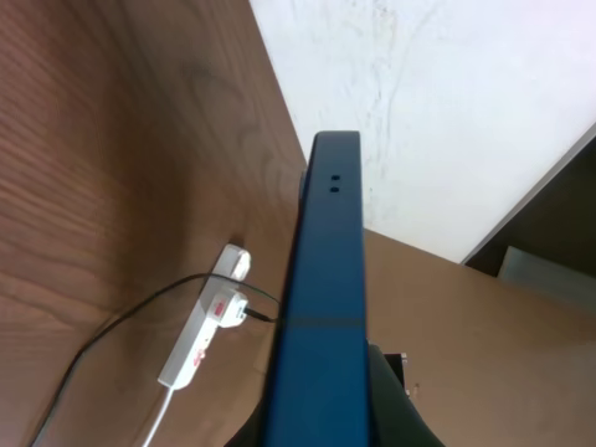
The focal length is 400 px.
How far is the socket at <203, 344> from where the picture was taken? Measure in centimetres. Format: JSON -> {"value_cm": 58.1}
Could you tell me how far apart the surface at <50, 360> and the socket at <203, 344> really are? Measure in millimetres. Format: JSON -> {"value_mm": 242}
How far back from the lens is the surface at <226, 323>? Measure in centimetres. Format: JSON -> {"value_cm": 56.2}
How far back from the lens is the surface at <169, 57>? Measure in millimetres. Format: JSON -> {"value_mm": 346}
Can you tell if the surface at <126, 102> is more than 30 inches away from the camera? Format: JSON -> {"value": false}
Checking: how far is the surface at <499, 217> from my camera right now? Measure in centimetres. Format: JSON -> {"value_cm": 60.3}
